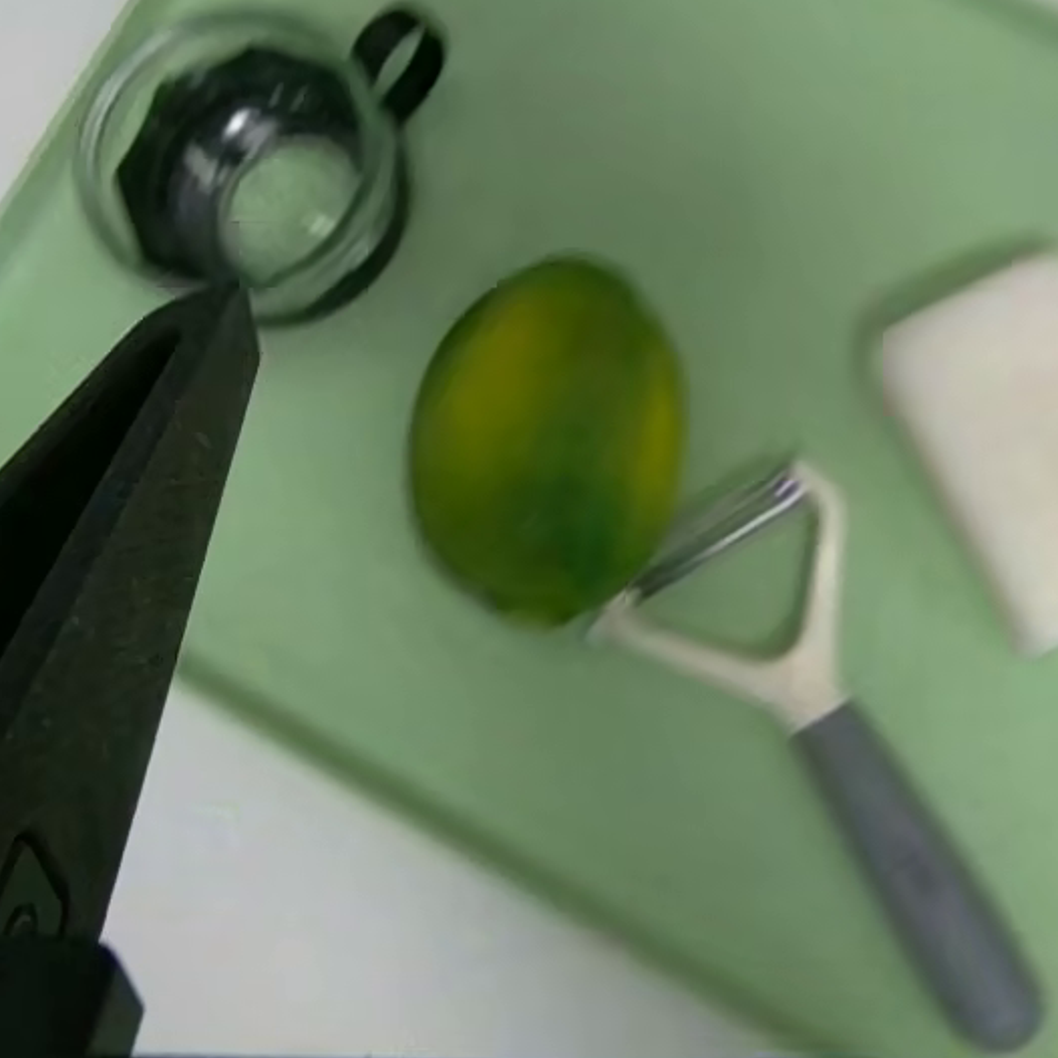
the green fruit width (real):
2.4 inches
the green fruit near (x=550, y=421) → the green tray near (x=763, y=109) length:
4.9 inches
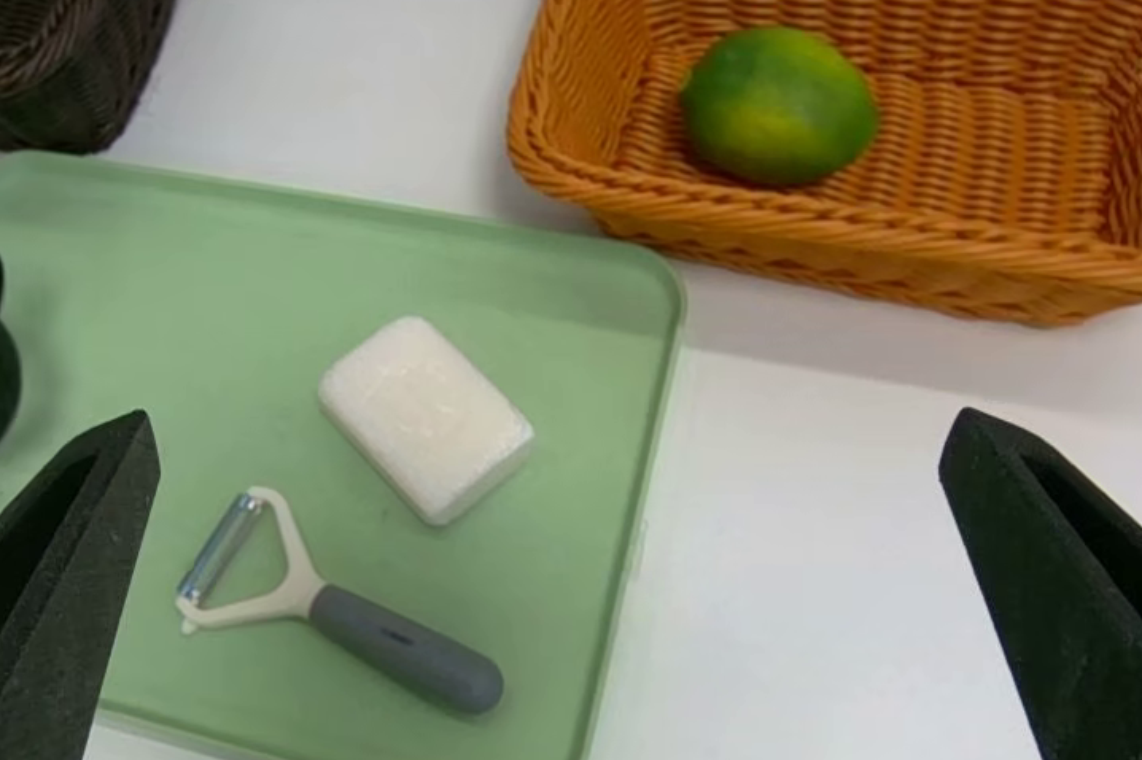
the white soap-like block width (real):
2.4 inches
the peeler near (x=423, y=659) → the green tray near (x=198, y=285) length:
9.1 inches
